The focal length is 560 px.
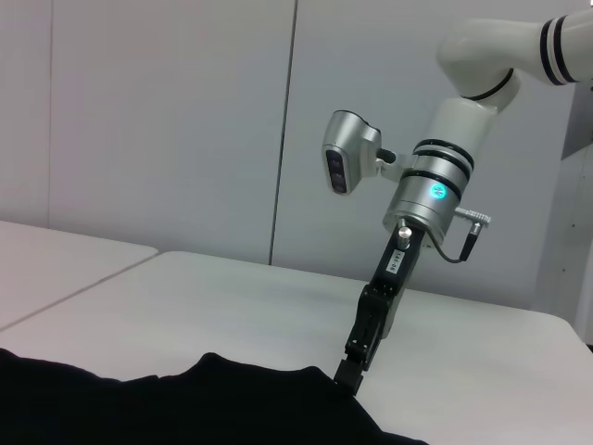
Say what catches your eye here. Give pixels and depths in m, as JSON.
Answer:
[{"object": "grey wall", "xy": [166, 120], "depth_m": 0.896}]

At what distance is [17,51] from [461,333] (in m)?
0.805

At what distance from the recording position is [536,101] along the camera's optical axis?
30.58 inches

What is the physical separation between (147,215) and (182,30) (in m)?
0.297

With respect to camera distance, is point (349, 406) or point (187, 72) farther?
point (187, 72)

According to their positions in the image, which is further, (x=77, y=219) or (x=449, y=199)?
(x=77, y=219)

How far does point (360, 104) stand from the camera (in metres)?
0.828

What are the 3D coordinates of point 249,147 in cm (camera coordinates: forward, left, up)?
(87.5, 6.3, 12.1)

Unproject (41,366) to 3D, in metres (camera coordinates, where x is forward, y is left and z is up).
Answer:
(0.474, 0.207, -0.117)

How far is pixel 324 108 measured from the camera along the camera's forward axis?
839 mm

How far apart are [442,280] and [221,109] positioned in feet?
1.391

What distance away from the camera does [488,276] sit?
832mm

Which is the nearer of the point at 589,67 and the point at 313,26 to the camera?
the point at 589,67

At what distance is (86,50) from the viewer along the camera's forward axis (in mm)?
901

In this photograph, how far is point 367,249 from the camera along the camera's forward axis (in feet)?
2.835

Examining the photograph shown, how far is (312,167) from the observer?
85.9 centimetres

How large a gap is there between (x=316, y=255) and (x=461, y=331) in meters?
0.274

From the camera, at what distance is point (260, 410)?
44.0cm
